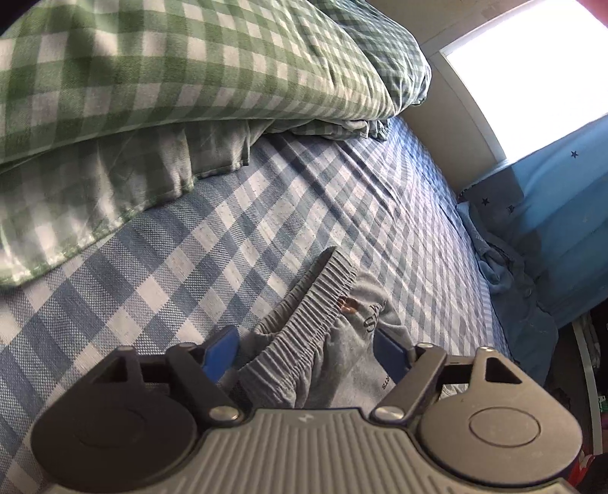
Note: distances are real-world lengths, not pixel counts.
dist the spot at <537, 185> to the spot at <420, 117>?
Approx. 580 mm.
how far away is the spot at <136, 105> from the camera in this shot
Approx. 85 mm.
How far off is the spot at <322, 39> from whoever took this picture?
Approx. 192 mm.
Which is the more faraway one, the spot at <252, 165> or the spot at <420, 117>?
The spot at <420, 117>.
Compute the depth of the spot at <132, 247> in camera coordinates.
Approx. 129 mm.
If you measured from the camera, would the spot at <304, 236> or the spot at <537, 185> be closer?
The spot at <304, 236>.
Straight-line distance, the spot at <252, 165> to the spot at <322, 39>?
Approx. 136 mm.
